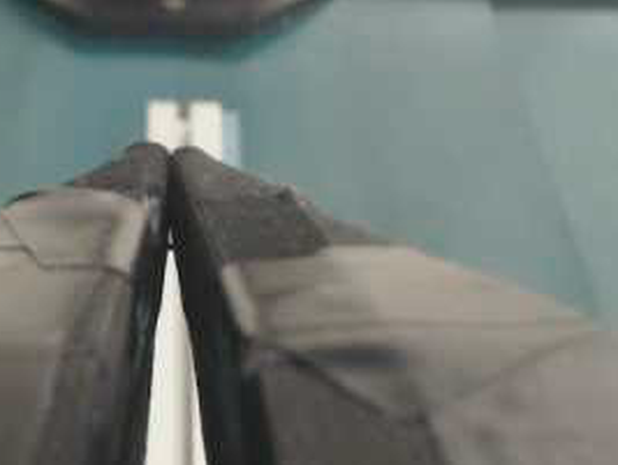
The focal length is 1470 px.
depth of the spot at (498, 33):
780 mm
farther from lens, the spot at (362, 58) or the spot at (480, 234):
The spot at (362, 58)
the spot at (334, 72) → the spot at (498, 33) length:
102 mm
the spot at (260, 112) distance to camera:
699 mm
